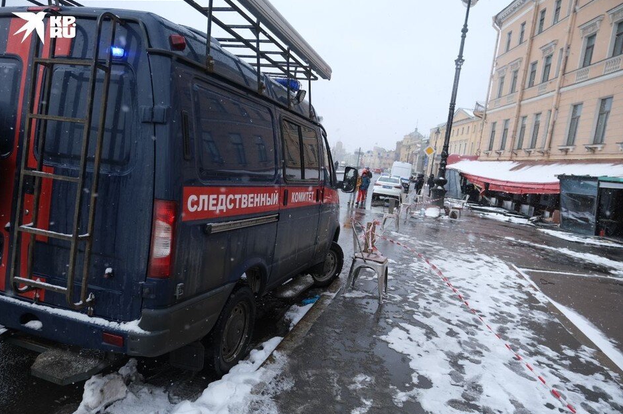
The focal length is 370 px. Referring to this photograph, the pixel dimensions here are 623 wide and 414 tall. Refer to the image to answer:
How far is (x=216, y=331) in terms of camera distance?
114 inches

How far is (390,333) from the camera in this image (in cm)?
425

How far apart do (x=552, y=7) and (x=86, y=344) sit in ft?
93.6

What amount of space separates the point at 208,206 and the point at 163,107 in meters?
0.70

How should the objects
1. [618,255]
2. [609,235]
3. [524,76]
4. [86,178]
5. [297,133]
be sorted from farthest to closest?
1. [524,76]
2. [609,235]
3. [618,255]
4. [297,133]
5. [86,178]

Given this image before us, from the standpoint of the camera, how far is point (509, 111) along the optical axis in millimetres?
25914

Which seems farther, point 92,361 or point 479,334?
point 479,334

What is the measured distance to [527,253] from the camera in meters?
10.2

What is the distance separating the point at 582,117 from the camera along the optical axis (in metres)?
18.3

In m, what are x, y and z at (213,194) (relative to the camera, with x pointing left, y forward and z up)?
(0.68, 2.62, 0.09)

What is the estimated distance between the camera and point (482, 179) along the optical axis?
21.4 meters

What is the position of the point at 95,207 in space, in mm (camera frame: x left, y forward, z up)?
(1322, 2299, -2)

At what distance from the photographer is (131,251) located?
2.29 metres

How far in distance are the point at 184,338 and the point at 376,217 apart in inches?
442

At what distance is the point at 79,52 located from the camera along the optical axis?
7.62ft

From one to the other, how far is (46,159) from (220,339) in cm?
174

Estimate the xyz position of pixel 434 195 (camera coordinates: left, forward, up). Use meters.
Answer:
(-5.58, 17.06, 0.53)

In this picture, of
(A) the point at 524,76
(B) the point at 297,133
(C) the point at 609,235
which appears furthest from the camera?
(A) the point at 524,76

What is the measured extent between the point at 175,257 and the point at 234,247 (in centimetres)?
65

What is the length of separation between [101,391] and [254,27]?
2952 millimetres

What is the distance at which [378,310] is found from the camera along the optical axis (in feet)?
16.0

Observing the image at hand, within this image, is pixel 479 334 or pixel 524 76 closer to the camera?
pixel 479 334
